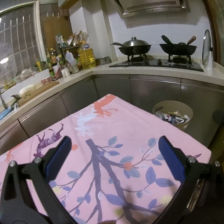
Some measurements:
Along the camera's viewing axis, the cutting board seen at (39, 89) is 724 mm out.
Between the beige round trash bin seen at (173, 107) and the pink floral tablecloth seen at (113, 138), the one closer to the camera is the pink floral tablecloth.
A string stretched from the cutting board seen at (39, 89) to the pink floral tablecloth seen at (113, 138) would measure 762 mm.
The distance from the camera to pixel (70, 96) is 814 mm.
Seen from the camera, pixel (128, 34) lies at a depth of 994 mm.
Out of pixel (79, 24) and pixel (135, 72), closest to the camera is pixel (135, 72).
